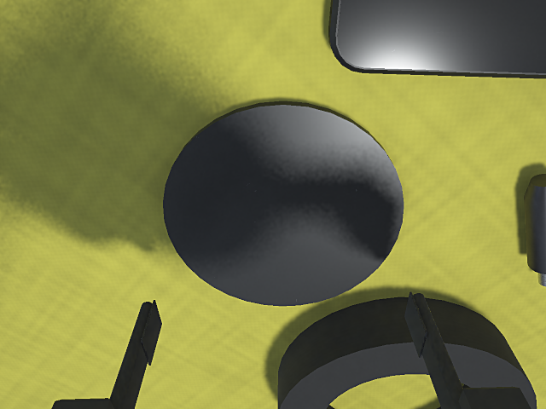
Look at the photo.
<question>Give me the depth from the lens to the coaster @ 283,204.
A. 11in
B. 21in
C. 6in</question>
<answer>C</answer>
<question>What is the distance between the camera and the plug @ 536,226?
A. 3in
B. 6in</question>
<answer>B</answer>
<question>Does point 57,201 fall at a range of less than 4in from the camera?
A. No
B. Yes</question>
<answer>A</answer>
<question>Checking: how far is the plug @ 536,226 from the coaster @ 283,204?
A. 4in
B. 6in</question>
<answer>A</answer>
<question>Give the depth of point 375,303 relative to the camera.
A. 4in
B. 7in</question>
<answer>B</answer>
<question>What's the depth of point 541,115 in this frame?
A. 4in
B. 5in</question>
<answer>B</answer>
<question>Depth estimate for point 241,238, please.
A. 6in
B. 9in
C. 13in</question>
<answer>A</answer>
